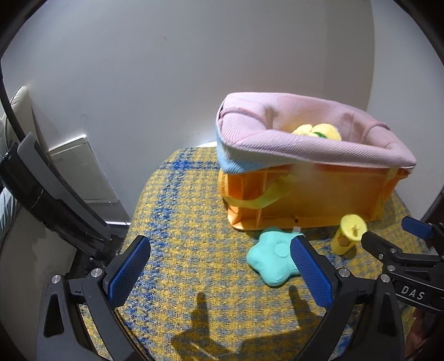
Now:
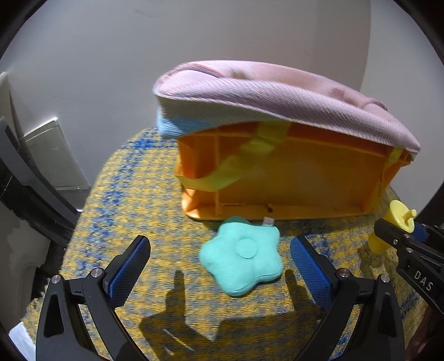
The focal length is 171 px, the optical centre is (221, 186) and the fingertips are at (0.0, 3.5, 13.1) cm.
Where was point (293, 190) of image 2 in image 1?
[314, 204]
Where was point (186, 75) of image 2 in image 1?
[236, 122]
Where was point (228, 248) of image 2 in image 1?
[269, 250]
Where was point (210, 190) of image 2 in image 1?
[254, 208]
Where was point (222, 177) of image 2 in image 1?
[265, 199]
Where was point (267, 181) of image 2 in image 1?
[293, 199]
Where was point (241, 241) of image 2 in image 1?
[278, 244]
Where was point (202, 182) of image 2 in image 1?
[249, 202]
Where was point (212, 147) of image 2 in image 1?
[260, 179]
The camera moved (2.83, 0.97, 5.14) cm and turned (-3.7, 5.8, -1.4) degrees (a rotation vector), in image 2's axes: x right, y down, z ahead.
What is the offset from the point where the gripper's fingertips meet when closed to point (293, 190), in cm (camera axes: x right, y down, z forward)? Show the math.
Same point in image 1: (314, 204)
Lens distortion: too large to triangulate
Depth by eye ≈ 16.9 cm
Right of the camera ≈ 7.6 cm
Down from the camera ≈ 0.3 cm
From the fingertips = (right, down, depth) - fingertips = (7.6, 0.3, 16.9) - (0.0, 3.5, 13.1) = (7.6, -3.2, 3.8) cm
Between the fingers? no
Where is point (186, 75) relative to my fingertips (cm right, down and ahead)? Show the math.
Same point in image 1: (236, 122)
Lens distortion: too large to triangulate
Depth by eye ≈ 11.3 cm
Right of the camera ≈ -2.8 cm
Down from the camera ≈ -8.8 cm
From the fingertips = (right, down, depth) - fingertips = (-2.8, -8.8, 11.3) - (0.0, 3.5, 13.1) = (-2.8, -12.3, -1.8) cm
Between the fingers? no
